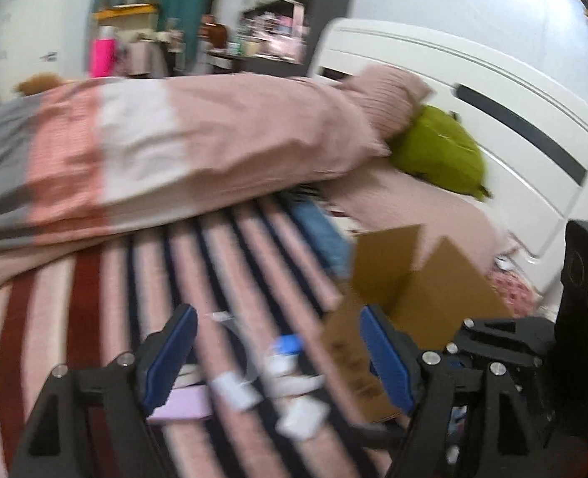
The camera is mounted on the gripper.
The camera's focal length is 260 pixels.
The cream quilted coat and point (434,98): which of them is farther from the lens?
I can't answer that: there isn't a cream quilted coat in the photo.
What distance is the pink pillow near (388,97) from the camera at in centimeters?
52.4 centimeters
At which pixel can you see an open cardboard box, and how far away, in centimeters?
(413,285), 34.6 centimeters
